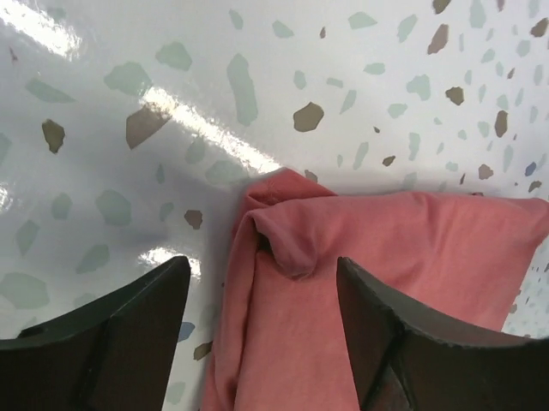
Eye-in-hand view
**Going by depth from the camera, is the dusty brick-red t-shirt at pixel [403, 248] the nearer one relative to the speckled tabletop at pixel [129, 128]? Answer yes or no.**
no

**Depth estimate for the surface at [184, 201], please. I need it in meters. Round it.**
roughly 0.16 m

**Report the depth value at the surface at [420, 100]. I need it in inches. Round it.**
roughly 8 in

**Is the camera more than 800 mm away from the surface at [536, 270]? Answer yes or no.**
no

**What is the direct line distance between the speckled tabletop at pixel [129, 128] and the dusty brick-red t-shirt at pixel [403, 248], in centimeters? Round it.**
roughly 16 cm

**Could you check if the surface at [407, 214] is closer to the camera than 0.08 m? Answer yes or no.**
no

